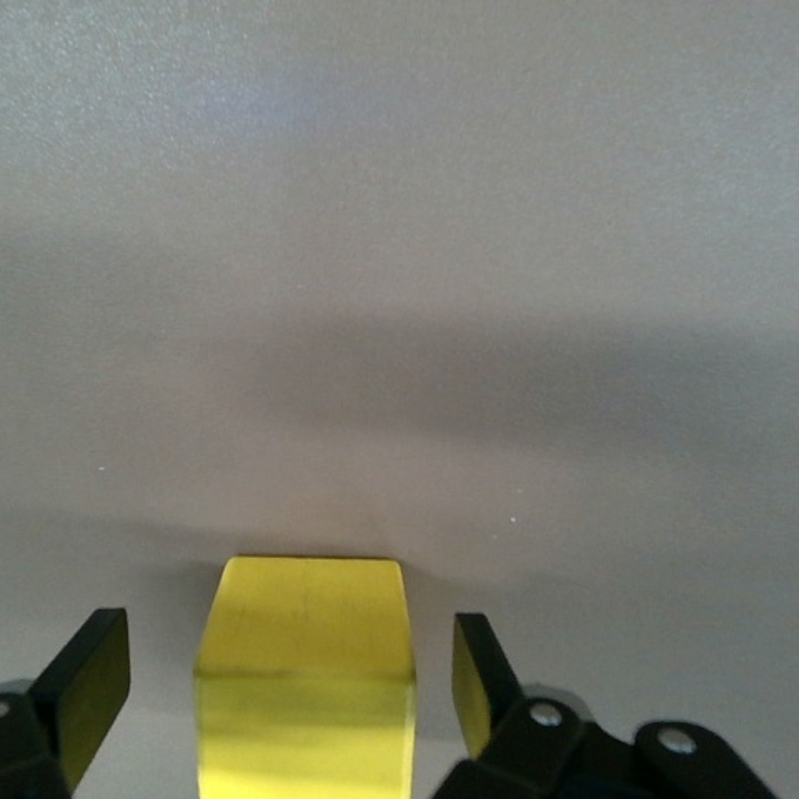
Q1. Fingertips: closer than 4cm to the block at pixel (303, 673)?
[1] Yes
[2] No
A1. 1

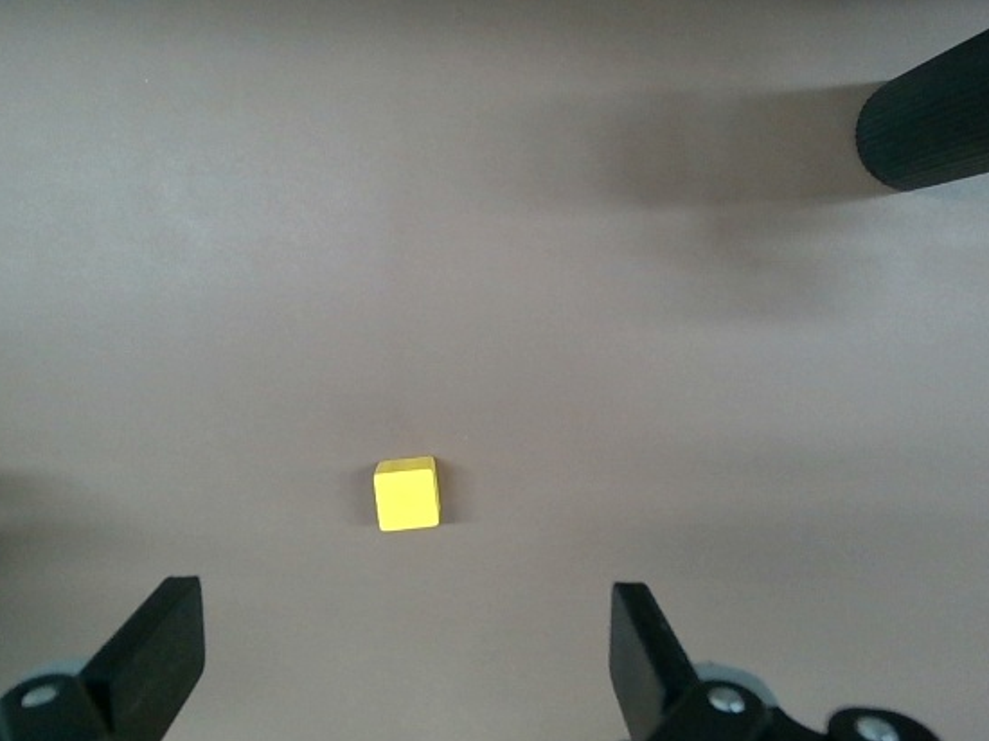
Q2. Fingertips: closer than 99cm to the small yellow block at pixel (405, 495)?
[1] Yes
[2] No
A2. 1

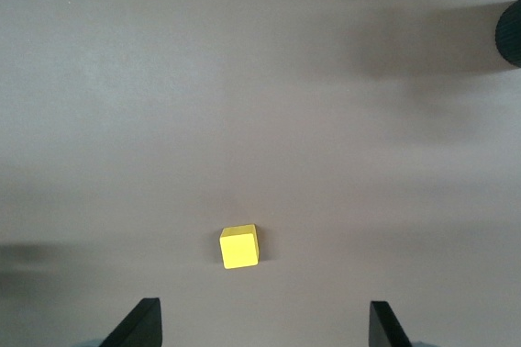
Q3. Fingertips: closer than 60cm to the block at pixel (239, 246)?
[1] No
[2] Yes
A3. 2

